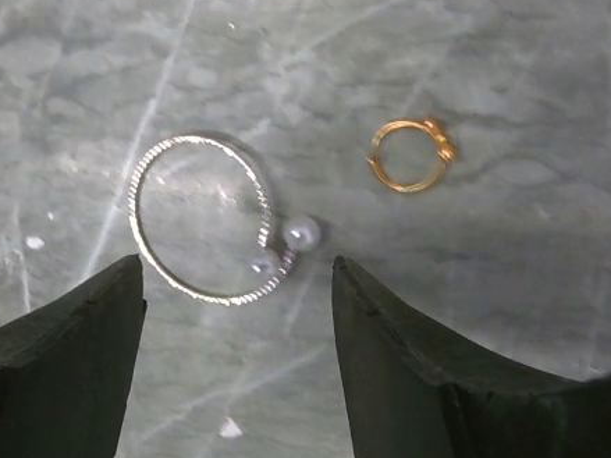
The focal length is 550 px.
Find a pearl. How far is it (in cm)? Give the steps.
Location: (302, 233)
Edge pixels: (283, 233), (320, 233)
Size in the image = 320 - 283 = 37 px
True size ≈ 1.2 cm
Depth = focal length * true size / size in the image = 550 * 1.2 / 37 = 17.8 cm
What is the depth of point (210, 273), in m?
0.20
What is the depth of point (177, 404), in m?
0.22
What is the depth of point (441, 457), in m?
0.06
